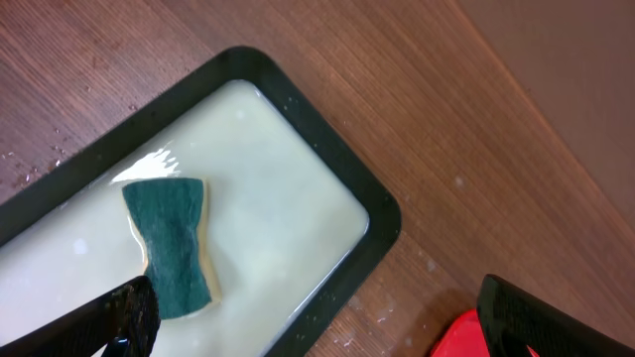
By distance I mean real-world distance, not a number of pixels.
The point at (383, 69) lies at a distance from the point at (384, 150) of about 3 inches.
The point at (566, 164) has a depth from the camera of 15 inches.
The segment joining the point at (75, 28) and the point at (566, 164) has a length of 20 inches.
From where the picture was taken, the point at (75, 28) is about 9 inches away.
